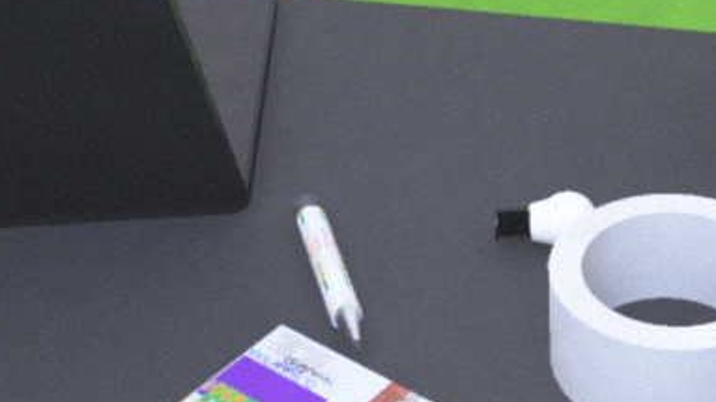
How far from the camera would you say the spot at (389, 365) is? ~58.8 cm
What's the straight distance from the bulb at (543, 217) over to the marker at (329, 268)? ~10.1 cm
Give the depth of the marker at (329, 268) relative to the camera. ~62.6 cm
How far into the scene is the bulb at (543, 217), counting from the camera? ~62.9 cm
In terms of distance from the camera, by what margin does the spot at (212, 14) exceed the spot at (186, 384)? ~24.9 cm
Let me check the distance from the spot at (653, 320) to the spot at (186, 384). ~20.5 cm
depth of the spot at (14, 176) ~65.6 cm
